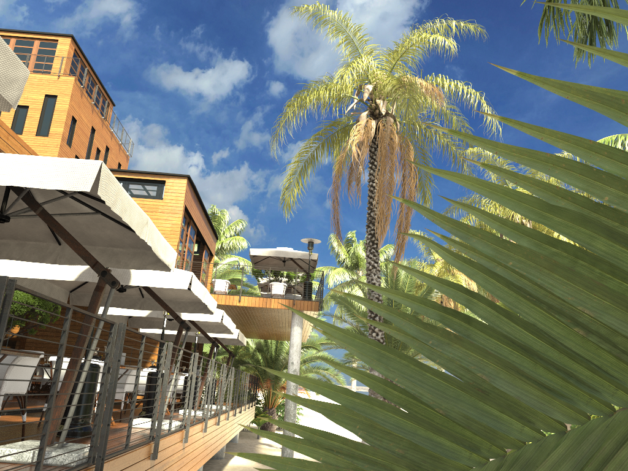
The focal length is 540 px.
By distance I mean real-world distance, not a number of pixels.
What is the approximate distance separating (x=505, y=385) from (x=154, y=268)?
5.48 metres

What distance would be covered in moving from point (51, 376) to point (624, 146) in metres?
22.5

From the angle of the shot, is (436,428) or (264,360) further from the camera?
(264,360)

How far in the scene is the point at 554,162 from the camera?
369 mm

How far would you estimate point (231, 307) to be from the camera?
17493 mm

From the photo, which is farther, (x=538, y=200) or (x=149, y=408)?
(x=149, y=408)

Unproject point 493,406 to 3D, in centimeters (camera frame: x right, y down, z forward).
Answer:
(14, 14, 41)

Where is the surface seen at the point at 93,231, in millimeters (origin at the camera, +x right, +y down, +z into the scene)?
(-2178, 63, 5372)

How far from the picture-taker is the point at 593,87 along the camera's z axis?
376 mm

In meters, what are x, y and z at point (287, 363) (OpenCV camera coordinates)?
(-1.44, 7.51, 29.40)

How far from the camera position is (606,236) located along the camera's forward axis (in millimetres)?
349

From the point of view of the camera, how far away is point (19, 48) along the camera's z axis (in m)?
29.6

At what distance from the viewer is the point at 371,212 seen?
48.0 feet

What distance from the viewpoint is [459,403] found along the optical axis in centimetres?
43

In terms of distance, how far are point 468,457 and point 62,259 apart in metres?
5.80

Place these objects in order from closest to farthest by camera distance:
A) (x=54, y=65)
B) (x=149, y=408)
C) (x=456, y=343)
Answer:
(x=456, y=343) → (x=149, y=408) → (x=54, y=65)

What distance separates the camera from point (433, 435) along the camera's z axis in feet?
1.53

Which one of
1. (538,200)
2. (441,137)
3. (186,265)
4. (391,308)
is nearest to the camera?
(538,200)

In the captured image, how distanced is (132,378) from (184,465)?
4.91 ft

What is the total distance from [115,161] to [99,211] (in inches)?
1249

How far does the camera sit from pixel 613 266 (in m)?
0.35

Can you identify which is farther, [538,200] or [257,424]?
[257,424]

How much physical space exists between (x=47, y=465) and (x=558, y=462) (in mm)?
4129
